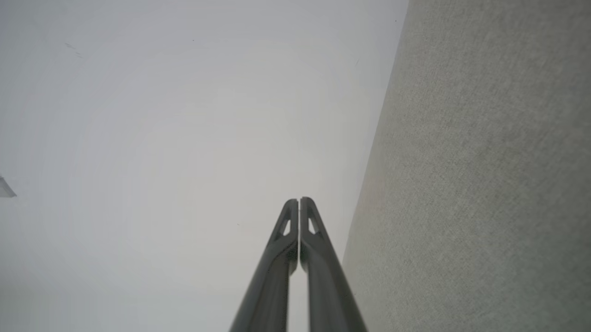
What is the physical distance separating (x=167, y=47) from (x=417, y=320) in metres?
0.58

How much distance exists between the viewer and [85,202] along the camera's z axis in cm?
55.4

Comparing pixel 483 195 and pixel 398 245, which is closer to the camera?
pixel 483 195

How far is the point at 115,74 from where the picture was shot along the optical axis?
447 mm

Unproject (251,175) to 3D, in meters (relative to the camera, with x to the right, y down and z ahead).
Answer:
(-0.107, 0.024, 0.569)

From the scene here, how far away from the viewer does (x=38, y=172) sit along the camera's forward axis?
19.96 inches

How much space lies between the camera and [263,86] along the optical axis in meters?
0.49

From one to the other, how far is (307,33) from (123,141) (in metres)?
0.46

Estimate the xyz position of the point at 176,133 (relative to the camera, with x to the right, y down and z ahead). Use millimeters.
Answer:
(-266, -74, 508)

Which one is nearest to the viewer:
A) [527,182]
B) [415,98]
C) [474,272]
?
[527,182]

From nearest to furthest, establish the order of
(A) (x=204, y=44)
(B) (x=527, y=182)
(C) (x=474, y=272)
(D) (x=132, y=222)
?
(B) (x=527, y=182) < (C) (x=474, y=272) < (A) (x=204, y=44) < (D) (x=132, y=222)

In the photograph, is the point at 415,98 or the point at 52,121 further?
the point at 52,121

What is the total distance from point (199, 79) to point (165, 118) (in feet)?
0.38

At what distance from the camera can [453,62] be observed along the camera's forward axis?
19.2 centimetres

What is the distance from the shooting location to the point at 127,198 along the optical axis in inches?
22.10

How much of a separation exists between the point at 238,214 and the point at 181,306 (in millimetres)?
400

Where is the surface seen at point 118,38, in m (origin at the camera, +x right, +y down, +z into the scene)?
(-0.339, -0.246, 0.422)

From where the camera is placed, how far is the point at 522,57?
130mm

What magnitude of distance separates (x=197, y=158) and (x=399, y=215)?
0.45 metres

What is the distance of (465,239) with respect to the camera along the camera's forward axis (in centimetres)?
17.3

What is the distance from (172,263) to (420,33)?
0.77 metres

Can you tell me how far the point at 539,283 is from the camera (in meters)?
0.12
